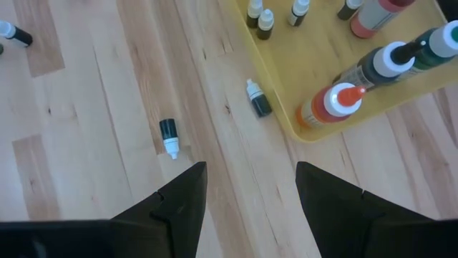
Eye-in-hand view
- If a waterline drawn on the image rose steadily from its bottom edge, which of the small dark food coloring bottle at (258, 99) or the white cap at (442, 39) would it reach last?
- The white cap
- In a horizontally flipped copy of this photo, which side of the white cap at (442, 39) would the small dark food coloring bottle at (258, 99) be on: right or left?
- Right
- Turn this picture upside down. Is the white cap at (442, 39) then on the left or right of the small dark food coloring bottle at (258, 99)?
- Left
